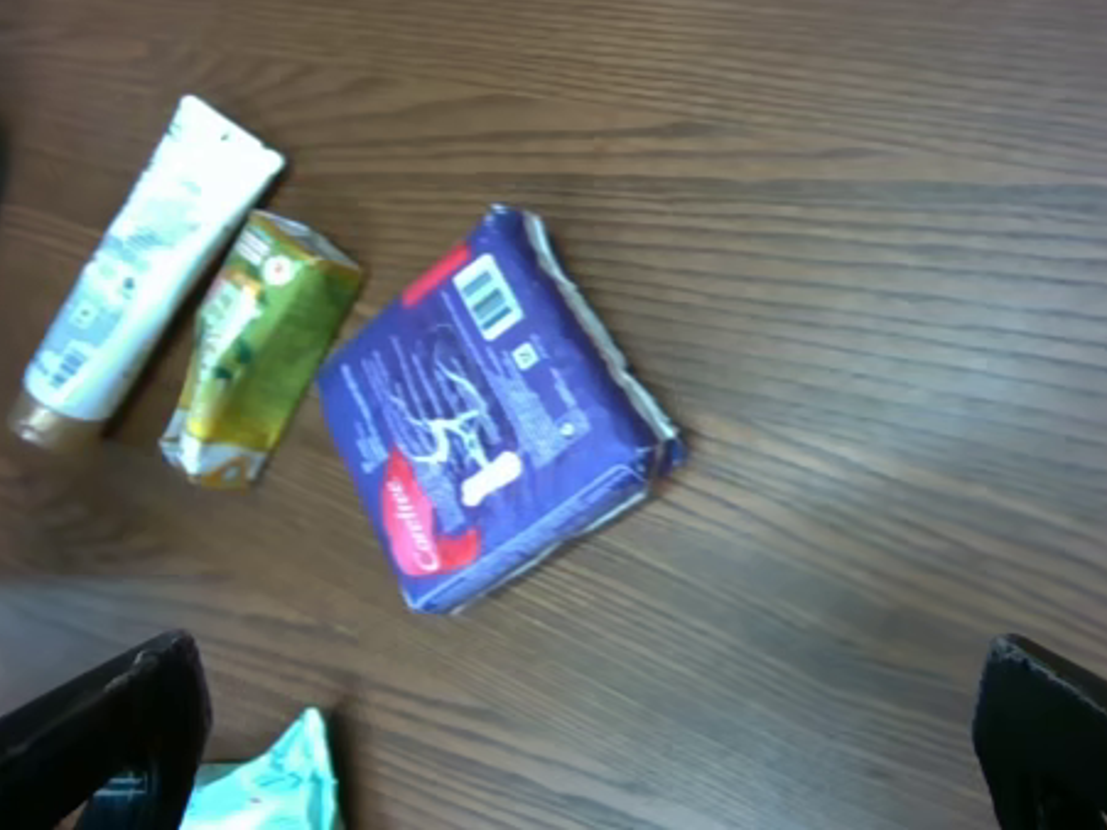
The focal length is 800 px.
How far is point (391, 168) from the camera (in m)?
0.41
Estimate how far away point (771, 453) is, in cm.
32.9
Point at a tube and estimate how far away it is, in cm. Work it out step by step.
Position in the image: (209, 170)
Opposite edges: (23, 438), (236, 126)
Apparent size = √((236 − 23)² + (438 − 126)²) = 378 px
Real size ≈ 21.1 cm
Distance from the camera = focal length × real size ÷ apparent size = 800 × 21.1 ÷ 378 = 44.7 cm
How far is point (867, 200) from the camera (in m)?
0.32
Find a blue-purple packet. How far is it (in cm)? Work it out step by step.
Position in the image: (504, 435)
Opposite edges: (400, 298), (561, 545)
Apparent size = √((561 − 400)² + (545 − 298)²) = 295 px
Real size ≈ 12.2 cm
Distance from the camera = focal length × real size ÷ apparent size = 800 × 12.2 ÷ 295 = 33.1 cm
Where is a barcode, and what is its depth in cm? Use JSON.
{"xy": [482, 286], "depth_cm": 32.3}
